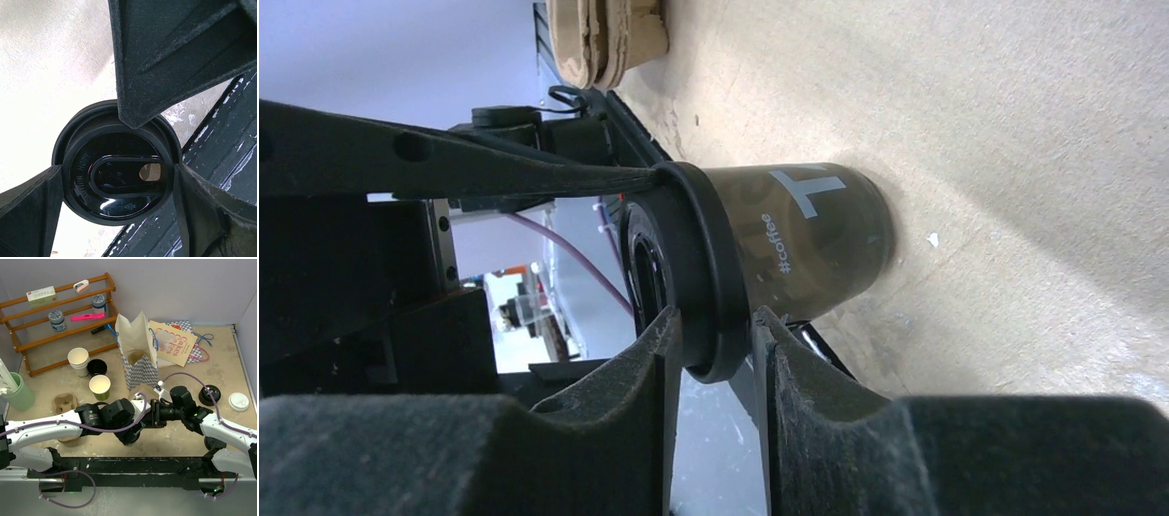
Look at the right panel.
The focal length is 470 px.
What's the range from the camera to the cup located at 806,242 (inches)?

It's 6.8 inches away.

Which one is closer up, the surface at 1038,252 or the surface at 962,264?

It looks like the surface at 1038,252 is nearer.

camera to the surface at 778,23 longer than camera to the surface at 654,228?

Yes

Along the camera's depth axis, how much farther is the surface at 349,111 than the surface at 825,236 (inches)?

Around 15.9 inches, I think.

